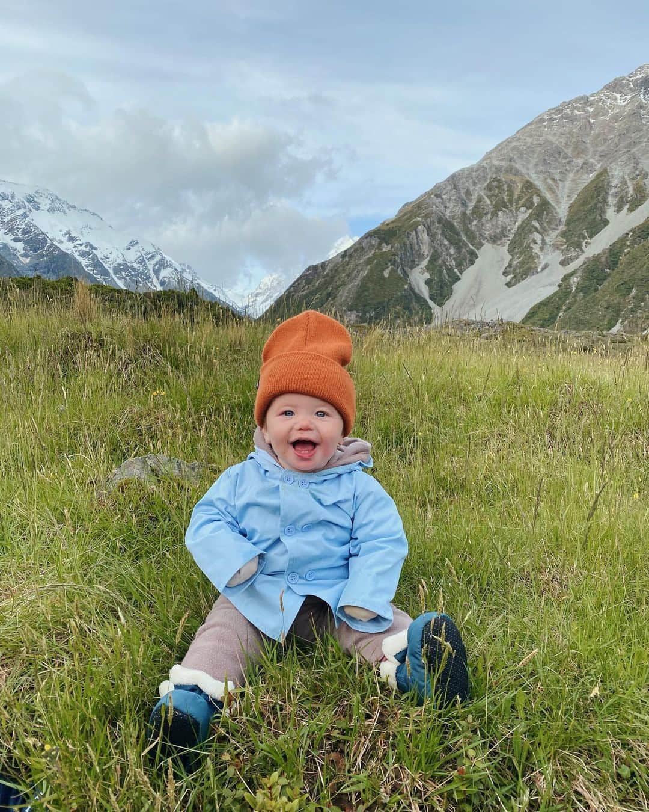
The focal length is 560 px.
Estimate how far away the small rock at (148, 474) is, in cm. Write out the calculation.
Edges: (110, 474), (204, 467)
Physical span ≈ 20.0 cm
Span in the image = √((204 - 110)² + (474 - 467)²) = 94 px
Depth = focal length · physical span / span in the image = 560 · 20.0 / 94 = 119.1 cm
